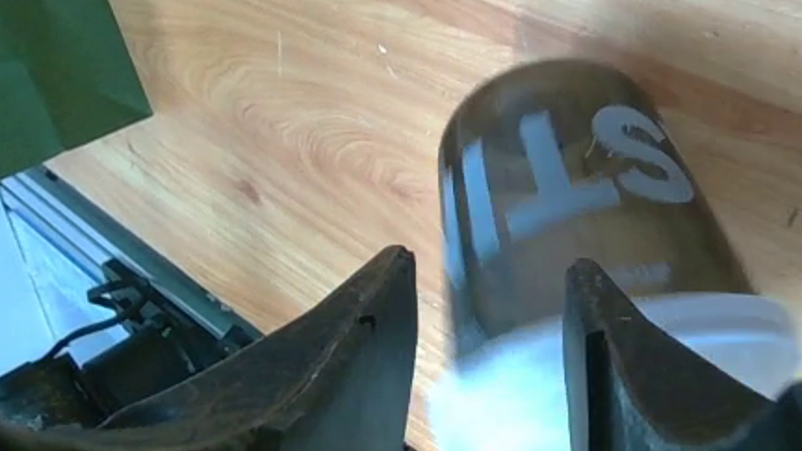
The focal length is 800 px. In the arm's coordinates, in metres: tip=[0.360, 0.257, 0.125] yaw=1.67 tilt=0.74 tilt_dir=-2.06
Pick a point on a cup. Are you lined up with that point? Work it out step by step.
Cup: at (569, 182)
Going straight down, the gripper lands at: (636, 156)
Error right in the picture ≈ -0.011 m
Error up in the picture ≈ -0.005 m
Picture right, in the arm's axes = (cos(yaw), sin(yaw)) = (cos(1.67), sin(1.67)) = (-0.099, 0.995)
Picture up, in the arm's axes = (-sin(yaw), cos(yaw)) = (-0.995, -0.099)
Move = error right × picture right + error up × picture up = -0.011 × (-0.099, 0.995) + (-0.005) × (-0.995, -0.099) = (0.006, -0.010) m
Target = tip + move = (0.360, 0.257) + (0.006, -0.010) = (0.366, 0.247) m
Length of the move = √(0.006² + (-0.010)²) = 0.012 m
Lined up (within 0.02 m)? 0.012 < 0.02, so yes
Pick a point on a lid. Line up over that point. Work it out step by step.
Lid: at (496, 396)
Going straight down, the gripper lands at: (636, 156)
Error right in the picture ≈ 0.000 m
Error up in the picture ≈ -0.034 m
Picture right, in the arm's axes = (cos(yaw), sin(yaw)) = (cos(1.67), sin(1.67)) = (-0.099, 0.995)
Picture up, in the arm's axes = (-sin(yaw), cos(yaw)) = (-0.995, -0.099)
Move = error right × picture right + error up × picture up = 0.000 × (-0.099, 0.995) + (-0.034) × (-0.995, -0.099) = (0.034, 0.003) m
Target = tip + move = (0.360, 0.257) + (0.034, 0.003) = (0.394, 0.260) m
Length of the move = √(0.034² + 0.003²) = 0.034 m
Lined up already (within 0.02 m)? 0.034 ≥ 0.02, so no
